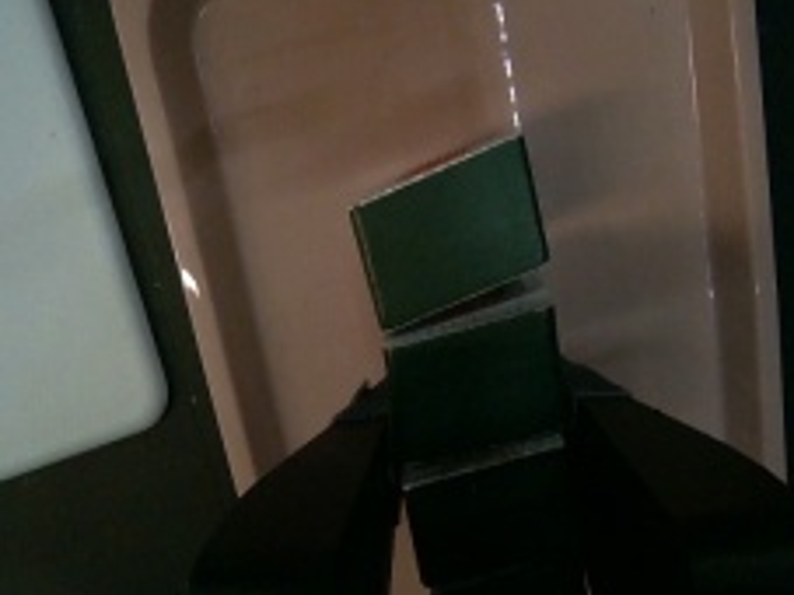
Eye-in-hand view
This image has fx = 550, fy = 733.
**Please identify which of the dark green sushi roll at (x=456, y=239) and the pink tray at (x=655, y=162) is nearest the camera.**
the dark green sushi roll

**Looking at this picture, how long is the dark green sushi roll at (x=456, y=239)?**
1.3 inches

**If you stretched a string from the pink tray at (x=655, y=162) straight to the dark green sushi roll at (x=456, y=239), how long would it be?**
2.8 inches

